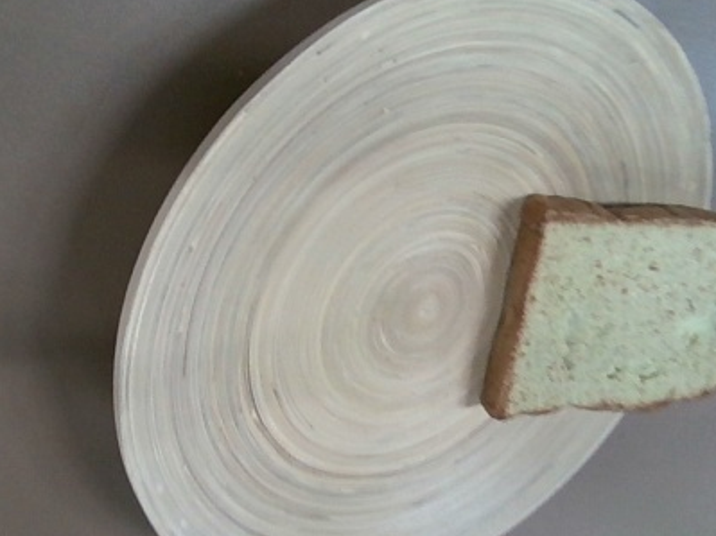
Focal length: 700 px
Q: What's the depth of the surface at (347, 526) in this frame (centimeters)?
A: Roughly 34.7cm.
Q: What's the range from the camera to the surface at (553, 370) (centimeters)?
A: Depth: 35.7cm.
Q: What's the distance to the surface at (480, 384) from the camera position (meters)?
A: 0.374m.
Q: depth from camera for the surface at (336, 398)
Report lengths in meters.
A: Its depth is about 0.325m.
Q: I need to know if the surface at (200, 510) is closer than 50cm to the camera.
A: Yes
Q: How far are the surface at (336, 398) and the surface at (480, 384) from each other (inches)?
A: Around 3.5in.
